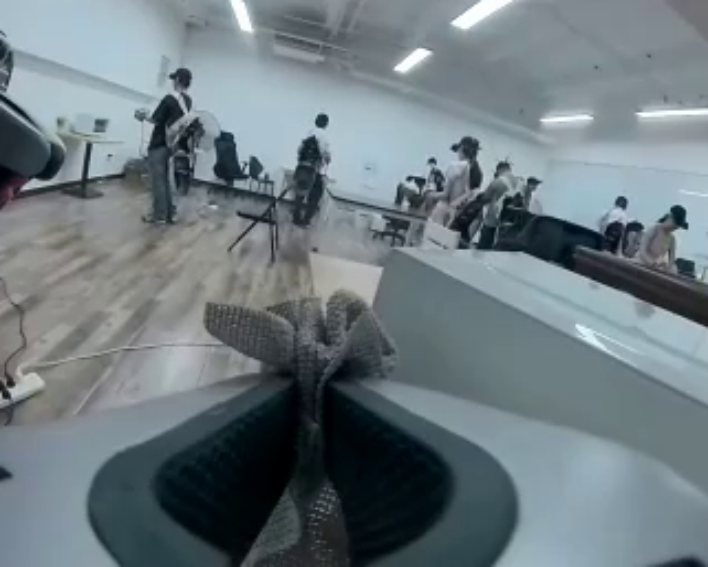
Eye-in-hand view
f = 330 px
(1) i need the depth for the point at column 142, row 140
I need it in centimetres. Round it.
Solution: About 443 centimetres.
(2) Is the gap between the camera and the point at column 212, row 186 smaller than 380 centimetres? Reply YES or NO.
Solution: NO.
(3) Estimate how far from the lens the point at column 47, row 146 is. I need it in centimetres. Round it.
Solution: About 12 centimetres.
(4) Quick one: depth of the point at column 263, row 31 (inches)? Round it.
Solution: About 177 inches.
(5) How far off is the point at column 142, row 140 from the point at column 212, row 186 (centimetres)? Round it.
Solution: About 145 centimetres.
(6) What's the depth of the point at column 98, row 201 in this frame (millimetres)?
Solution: About 3139 millimetres.
